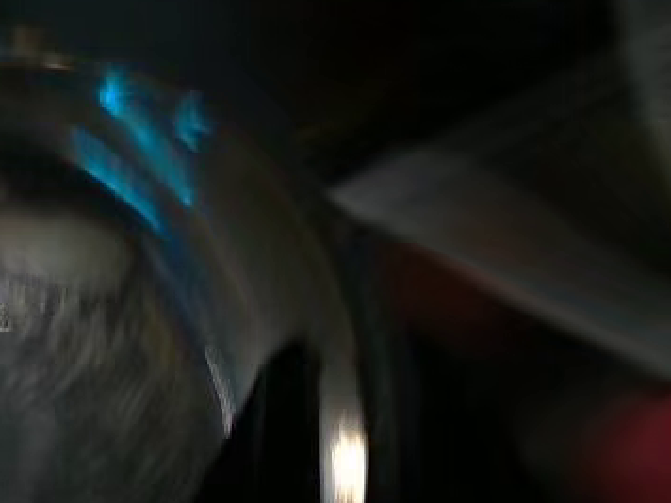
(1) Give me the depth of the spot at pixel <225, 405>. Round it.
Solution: Approx. 13 centimetres.
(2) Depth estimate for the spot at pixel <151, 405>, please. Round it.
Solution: Approx. 13 centimetres.
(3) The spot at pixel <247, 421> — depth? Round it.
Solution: Approx. 9 centimetres.
